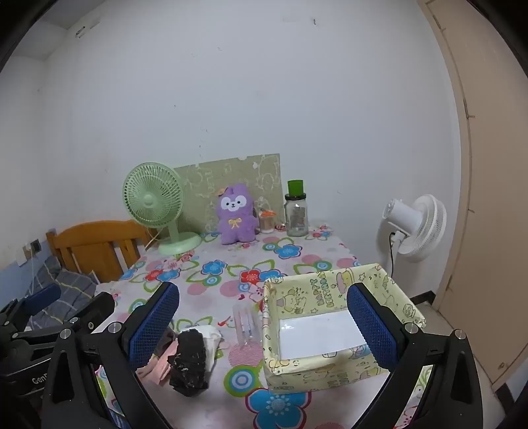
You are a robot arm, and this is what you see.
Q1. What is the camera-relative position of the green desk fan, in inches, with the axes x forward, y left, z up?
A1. (21.4, 13.0, 4.1)

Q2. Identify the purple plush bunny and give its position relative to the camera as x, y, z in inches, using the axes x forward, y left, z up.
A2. (26.9, 3.3, 0.5)

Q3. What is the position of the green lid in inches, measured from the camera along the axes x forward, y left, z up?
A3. (25.5, -4.3, 4.7)

